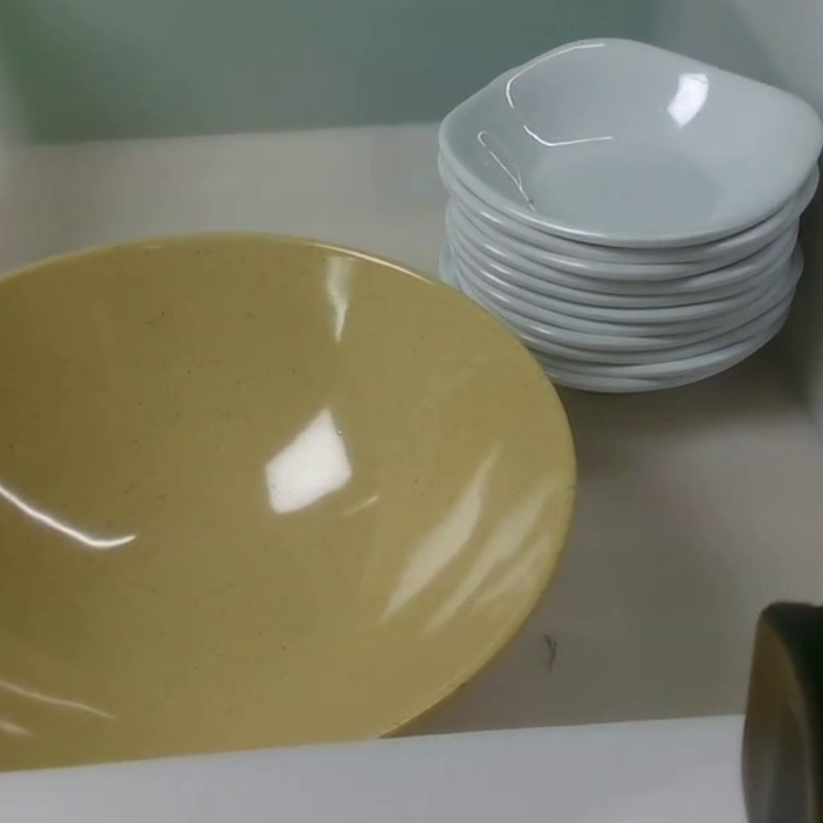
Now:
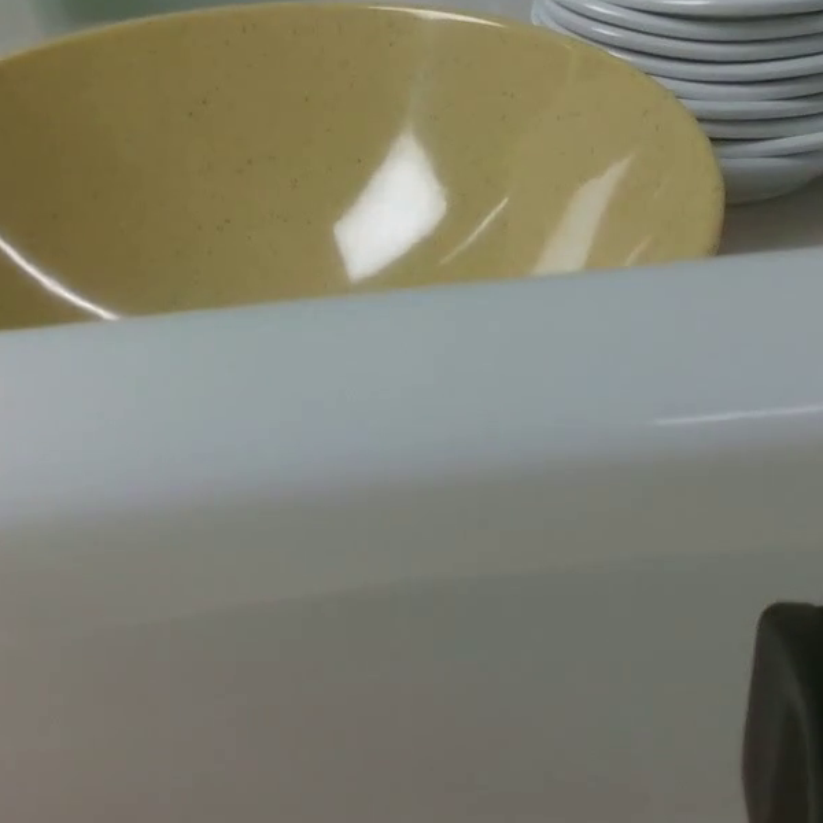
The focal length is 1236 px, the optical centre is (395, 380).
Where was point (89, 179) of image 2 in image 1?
[57, 401]
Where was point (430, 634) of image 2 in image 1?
out of view
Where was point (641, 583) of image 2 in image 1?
out of view
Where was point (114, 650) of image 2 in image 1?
out of view
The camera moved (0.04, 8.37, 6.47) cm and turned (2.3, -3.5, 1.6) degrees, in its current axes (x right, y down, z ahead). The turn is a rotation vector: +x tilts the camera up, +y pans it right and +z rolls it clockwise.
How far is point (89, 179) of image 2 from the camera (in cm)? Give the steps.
Same point in image 1: (57, 401)
Lens distortion: small
Corrected for the turn = (57, 401) rotated by (-2.3, 3.5, -1.6) degrees = (138, 458)
Shift in y = 458 - 179 = 279 px
Pixels from centre = 458 - 380 = 78 px
Depth = (focal length * move down - pixels from centre * move ahead) / shift = (1236 * 8.37 - 78 * 6.47) / 279 = (10345.32 - 504.66) / 279 = 9840.66 / 279 = 35.3 cm
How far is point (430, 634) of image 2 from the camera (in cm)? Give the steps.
Same point in image 1: out of view, so can't triangulate
Depth by eye ≈ 15.1 cm
